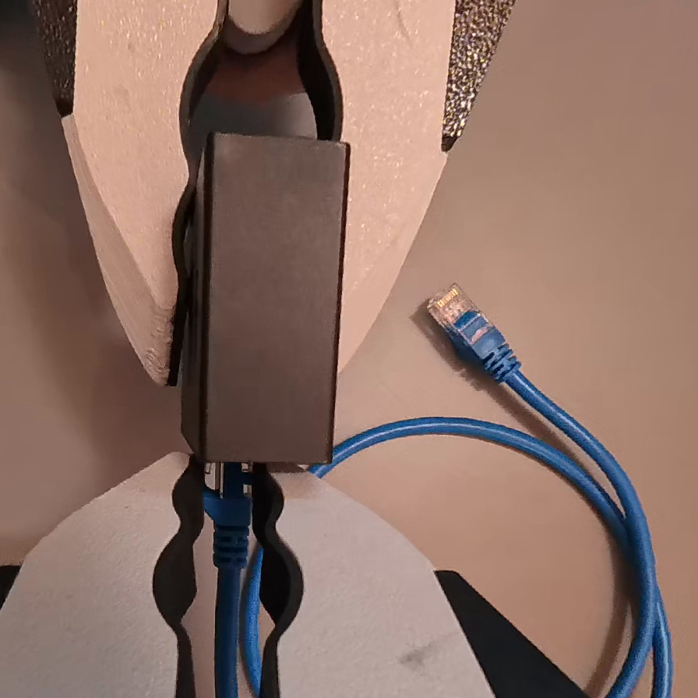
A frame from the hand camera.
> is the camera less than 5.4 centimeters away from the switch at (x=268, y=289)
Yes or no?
no
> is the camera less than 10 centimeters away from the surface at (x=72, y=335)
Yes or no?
no
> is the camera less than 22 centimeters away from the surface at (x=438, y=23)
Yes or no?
yes
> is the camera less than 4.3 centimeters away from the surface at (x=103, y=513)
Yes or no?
no
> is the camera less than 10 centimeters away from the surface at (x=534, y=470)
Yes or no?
no
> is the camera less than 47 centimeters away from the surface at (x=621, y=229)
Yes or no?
yes
